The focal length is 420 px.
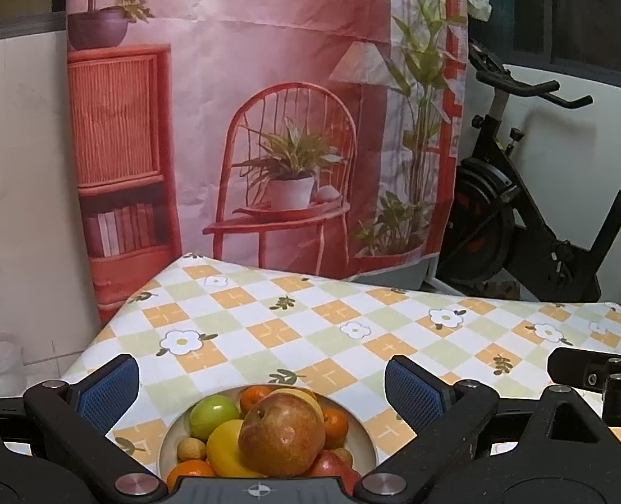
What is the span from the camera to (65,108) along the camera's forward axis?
918 mm

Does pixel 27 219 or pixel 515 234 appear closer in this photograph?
pixel 27 219

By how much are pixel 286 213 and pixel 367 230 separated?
0.324m

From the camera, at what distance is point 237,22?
2.748 feet

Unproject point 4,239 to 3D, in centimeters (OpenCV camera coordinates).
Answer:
(-83.3, -4.0, 93.4)

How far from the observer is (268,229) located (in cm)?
110.0

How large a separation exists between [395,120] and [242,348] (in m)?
0.946

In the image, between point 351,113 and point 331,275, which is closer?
point 351,113

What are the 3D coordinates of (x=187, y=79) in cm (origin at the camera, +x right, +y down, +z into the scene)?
(-25.5, -37.2, 82.3)

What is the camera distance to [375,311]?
0.638 meters

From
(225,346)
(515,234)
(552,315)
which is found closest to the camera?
(225,346)

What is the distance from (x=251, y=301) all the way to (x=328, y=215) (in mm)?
612

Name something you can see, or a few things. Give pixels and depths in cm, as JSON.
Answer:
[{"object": "exercise bike", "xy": [565, 276], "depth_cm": 125.2}, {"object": "yellow fruit", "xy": [228, 449], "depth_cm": 30.9}, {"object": "big red-yellow apple", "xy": [281, 435], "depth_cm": 27.3}, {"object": "green apple", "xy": [214, 416], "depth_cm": 35.6}, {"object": "printed backdrop", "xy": [258, 79], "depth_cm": 92.2}, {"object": "beige bowl", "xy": [367, 438], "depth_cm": 37.0}]

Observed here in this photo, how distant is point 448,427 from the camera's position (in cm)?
7.8

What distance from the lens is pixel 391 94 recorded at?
118.2 cm

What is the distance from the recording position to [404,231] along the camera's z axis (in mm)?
1432

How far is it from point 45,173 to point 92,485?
3.729 feet

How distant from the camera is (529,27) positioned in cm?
154.5
